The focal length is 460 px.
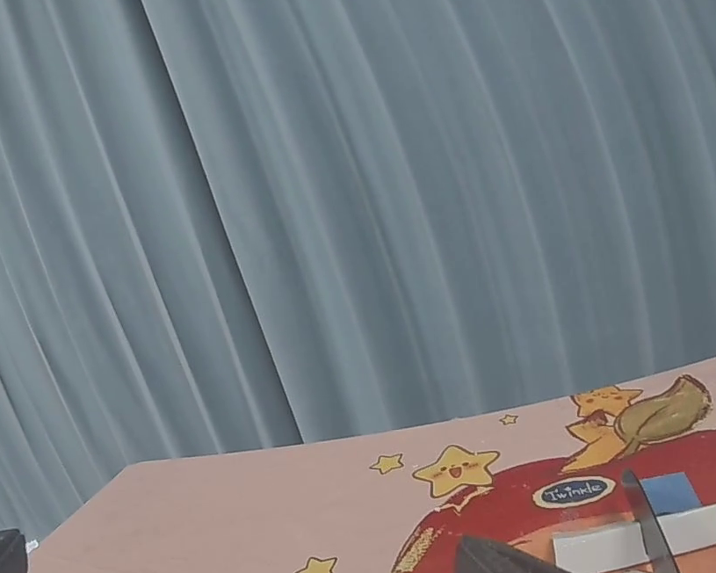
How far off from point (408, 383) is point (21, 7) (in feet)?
5.12

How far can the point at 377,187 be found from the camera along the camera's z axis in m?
0.99

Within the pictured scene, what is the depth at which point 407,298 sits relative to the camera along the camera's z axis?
3.420 feet

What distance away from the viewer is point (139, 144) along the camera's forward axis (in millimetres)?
1039

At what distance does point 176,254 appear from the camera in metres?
1.09

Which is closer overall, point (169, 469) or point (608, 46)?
point (169, 469)

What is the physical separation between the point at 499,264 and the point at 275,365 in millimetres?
550

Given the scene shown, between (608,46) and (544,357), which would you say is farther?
(544,357)

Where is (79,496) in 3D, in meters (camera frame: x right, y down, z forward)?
(-1.056, 0.832, 1.445)

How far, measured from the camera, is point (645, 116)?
849 mm

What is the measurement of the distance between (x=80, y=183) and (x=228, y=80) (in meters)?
0.53

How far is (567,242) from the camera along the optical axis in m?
0.93

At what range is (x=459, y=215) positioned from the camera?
0.96 m

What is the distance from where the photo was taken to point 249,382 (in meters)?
1.11

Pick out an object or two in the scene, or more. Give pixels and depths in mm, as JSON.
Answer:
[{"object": "small white block", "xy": [629, 539], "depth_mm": 262}]

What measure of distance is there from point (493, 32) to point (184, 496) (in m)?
0.97

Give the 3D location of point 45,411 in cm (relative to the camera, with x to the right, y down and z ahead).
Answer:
(-113.5, 46.3, 137.9)
